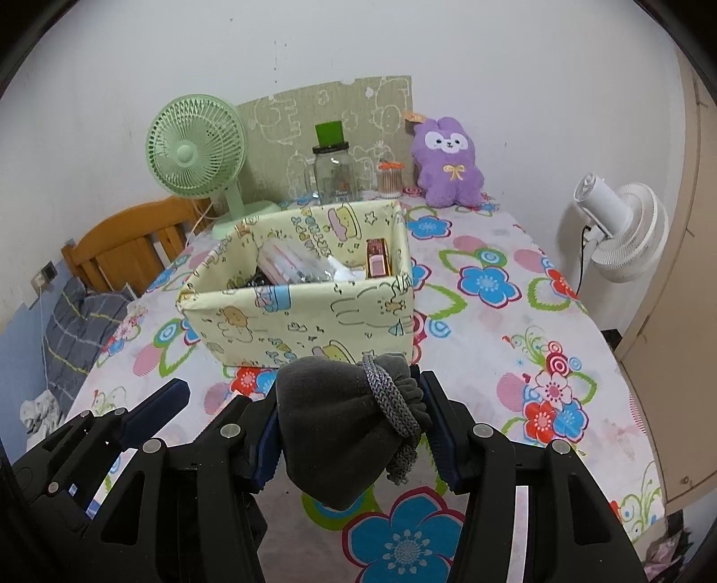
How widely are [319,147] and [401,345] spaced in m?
0.420

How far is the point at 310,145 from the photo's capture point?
56.2 centimetres

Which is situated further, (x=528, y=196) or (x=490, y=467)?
(x=528, y=196)

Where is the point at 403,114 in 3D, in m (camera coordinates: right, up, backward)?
(0.104, 0.430, -0.500)

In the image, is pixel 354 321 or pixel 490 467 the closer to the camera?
pixel 490 467

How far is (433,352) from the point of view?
24.5 centimetres

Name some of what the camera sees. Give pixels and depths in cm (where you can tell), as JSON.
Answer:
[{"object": "tablecloth", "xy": [502, 331], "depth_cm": 25.0}, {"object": "rough braided cord", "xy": [392, 404]}]

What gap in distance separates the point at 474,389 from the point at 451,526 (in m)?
0.115

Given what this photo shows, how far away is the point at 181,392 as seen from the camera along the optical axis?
0.130 metres

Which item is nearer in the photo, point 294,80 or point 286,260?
point 286,260

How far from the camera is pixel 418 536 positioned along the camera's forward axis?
13.0 cm

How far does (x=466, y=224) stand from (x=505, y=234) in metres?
0.069

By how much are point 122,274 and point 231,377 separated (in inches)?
38.23

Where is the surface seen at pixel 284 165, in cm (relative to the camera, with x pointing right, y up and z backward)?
(-17.4, 34.5, -59.5)

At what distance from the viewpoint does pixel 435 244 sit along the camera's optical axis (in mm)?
388

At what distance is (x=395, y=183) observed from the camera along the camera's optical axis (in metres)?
0.542

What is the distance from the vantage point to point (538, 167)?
53.0cm

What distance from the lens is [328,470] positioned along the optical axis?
0.079 metres
